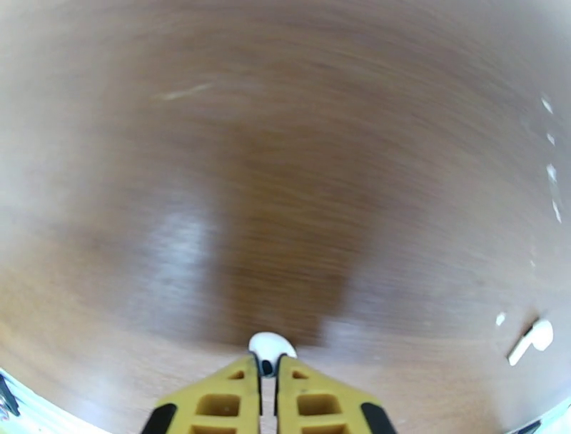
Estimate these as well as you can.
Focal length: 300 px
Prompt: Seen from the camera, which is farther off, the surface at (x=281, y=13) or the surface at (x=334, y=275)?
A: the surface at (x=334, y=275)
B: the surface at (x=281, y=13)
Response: A

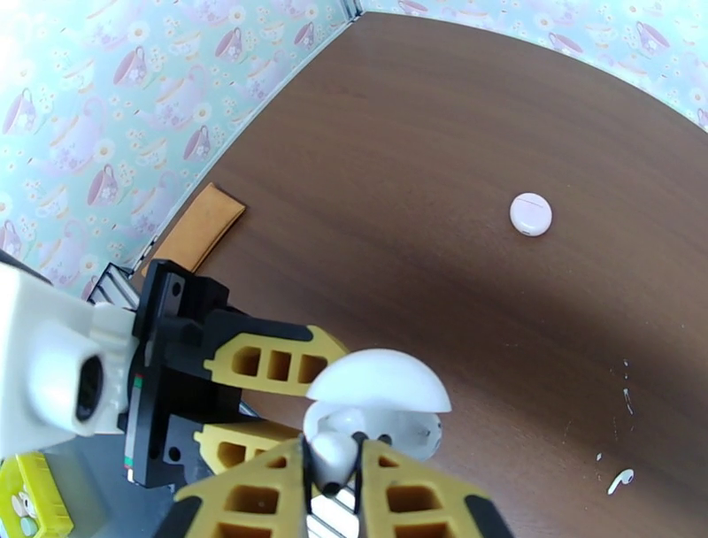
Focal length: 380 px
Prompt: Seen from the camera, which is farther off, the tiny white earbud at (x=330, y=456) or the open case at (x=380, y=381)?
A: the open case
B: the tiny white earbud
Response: A

